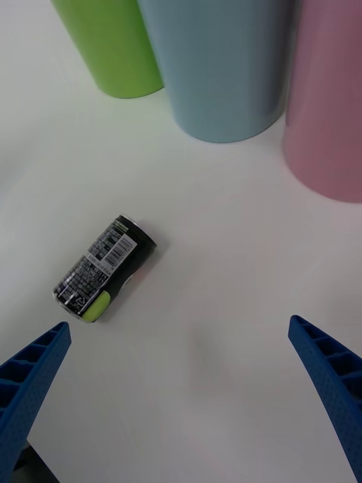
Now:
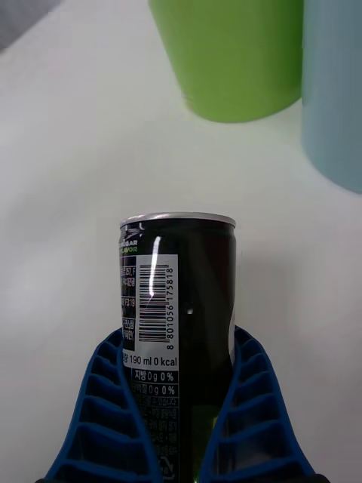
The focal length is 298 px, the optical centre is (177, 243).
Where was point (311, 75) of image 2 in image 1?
[160, 72]
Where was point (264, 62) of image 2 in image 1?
[141, 61]
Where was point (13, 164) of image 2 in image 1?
out of view
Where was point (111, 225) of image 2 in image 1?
[47, 177]
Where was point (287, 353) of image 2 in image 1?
[158, 234]
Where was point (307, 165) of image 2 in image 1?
[174, 129]
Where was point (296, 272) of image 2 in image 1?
[164, 192]
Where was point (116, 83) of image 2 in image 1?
[43, 72]
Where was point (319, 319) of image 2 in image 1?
[175, 215]
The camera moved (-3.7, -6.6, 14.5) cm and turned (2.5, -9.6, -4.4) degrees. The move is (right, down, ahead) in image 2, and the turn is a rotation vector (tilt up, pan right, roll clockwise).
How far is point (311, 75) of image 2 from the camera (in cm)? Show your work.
Same point in image 1: (160, 72)
Lens distortion: too large to triangulate
Estimated depth ≈ 19.4 cm
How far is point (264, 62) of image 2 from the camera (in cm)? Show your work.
Same point in image 1: (141, 61)
Lens distortion: small
With the camera's turn undone = (141, 61) rotated by (-2.5, 9.6, 4.4) degrees = (205, 79)
Parallax in x = 205 − 264 = -59 px
Pixels from centre = 205 − 177 = 28 px
Depth = (focal length × move right − pixels from centre × move ahead) ÷ parallax = (298 × (-3.7) − 28 × 14.5) ÷ (-59) = (-1102.6 − 406) ÷ (-59) = -1508.6 ÷ (-59) = 25.6 cm
